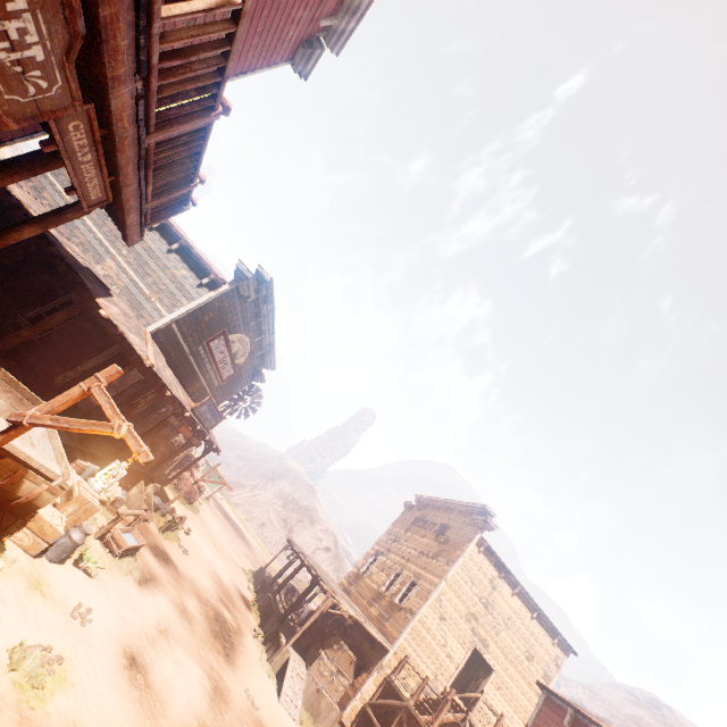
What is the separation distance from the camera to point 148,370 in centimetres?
947

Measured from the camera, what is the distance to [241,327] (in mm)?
15812

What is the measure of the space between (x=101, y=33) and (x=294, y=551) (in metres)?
27.5

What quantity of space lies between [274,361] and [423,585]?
1460 centimetres

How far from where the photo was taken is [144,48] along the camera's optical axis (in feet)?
7.45

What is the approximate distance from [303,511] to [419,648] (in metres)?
48.6

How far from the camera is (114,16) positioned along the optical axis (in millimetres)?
1986

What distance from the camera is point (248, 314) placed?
603 inches

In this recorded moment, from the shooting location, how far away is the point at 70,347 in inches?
431

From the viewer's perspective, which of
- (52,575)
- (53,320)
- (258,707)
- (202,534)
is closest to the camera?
(52,575)

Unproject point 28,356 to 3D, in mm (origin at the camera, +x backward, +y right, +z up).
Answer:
(-10617, -9771, 216)

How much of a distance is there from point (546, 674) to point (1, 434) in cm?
2530

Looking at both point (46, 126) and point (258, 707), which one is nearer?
point (46, 126)

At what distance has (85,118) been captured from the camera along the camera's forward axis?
271cm

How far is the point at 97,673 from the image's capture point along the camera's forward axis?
639 centimetres

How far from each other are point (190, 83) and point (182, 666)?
1205cm

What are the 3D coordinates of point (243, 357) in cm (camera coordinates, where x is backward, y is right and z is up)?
(-1834, -605, 32)

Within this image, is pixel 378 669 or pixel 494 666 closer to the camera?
pixel 378 669

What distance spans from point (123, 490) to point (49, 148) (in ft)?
45.9

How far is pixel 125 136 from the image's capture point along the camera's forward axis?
3.09 meters

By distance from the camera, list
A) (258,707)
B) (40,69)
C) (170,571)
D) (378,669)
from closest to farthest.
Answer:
1. (40,69)
2. (258,707)
3. (170,571)
4. (378,669)

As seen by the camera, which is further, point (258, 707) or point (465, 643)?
point (465, 643)

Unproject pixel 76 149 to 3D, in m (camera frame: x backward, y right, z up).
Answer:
(-2.99, -2.36, 1.76)
